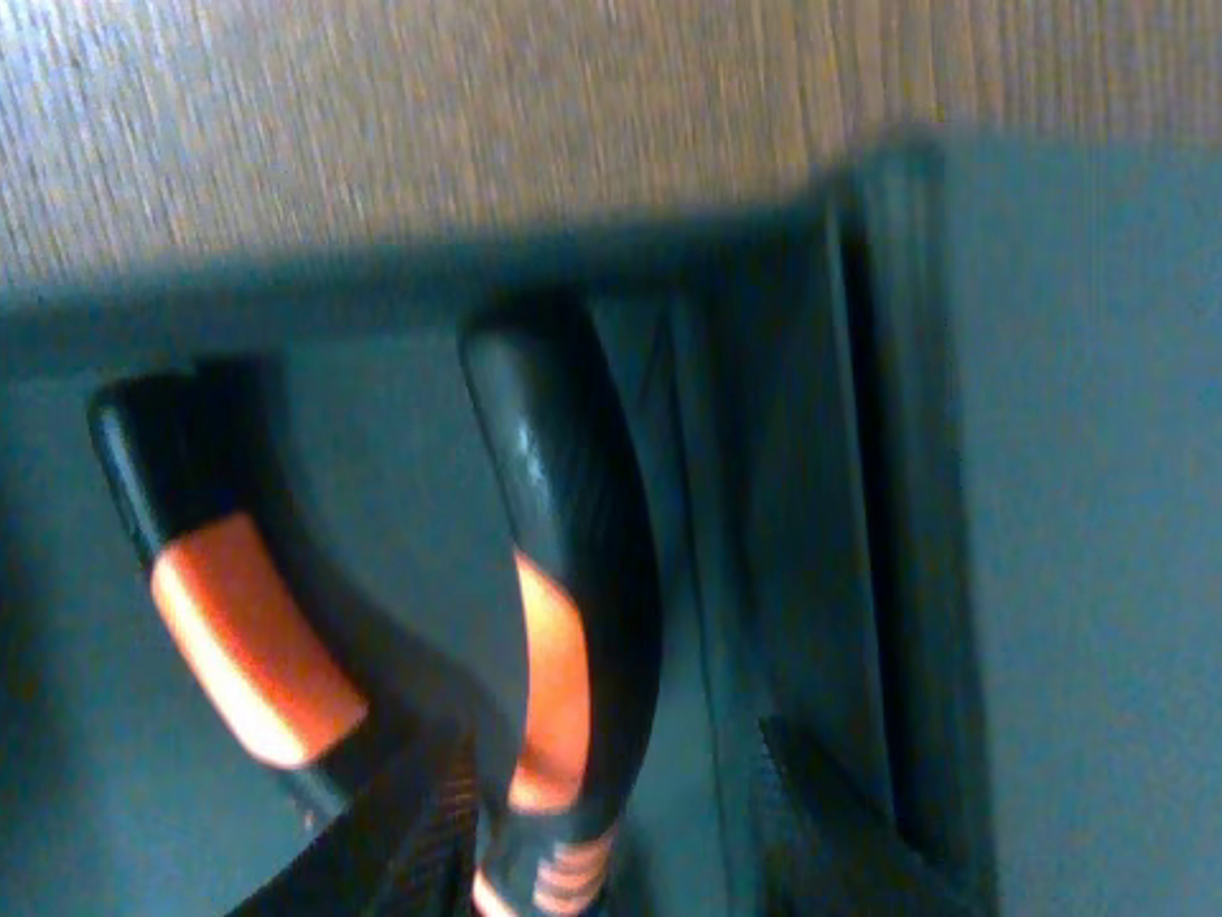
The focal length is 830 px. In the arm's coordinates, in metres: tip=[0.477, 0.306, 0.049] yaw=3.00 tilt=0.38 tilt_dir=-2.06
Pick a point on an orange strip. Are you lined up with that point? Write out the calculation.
Orange strip: at (288, 701)
Spot straight below the gripper: (567, 621)
Gap right in the picture ≈ -0.047 m
Gap up in the picture ≈ -0.009 m
Picture right, in the arm's axes = (cos(yaw), sin(yaw)) = (cos(3.00), sin(3.00)) = (-0.990, 0.141)
Picture up, in the arm's axes = (-sin(yaw), cos(yaw)) = (-0.141, -0.990)
Move = gap right × picture right + gap up × picture up = -0.047 × (-0.990, 0.141) + (-0.009) × (-0.141, -0.990) = (0.048, 0.002) m
Goal = tip + move = (0.477, 0.306) + (0.048, 0.002) = (0.525, 0.308) m
Distance to move = √(0.048² + 0.002²) = 0.048 m
Lined up (within 0.02 m)? 0.048 ≥ 0.02, so no
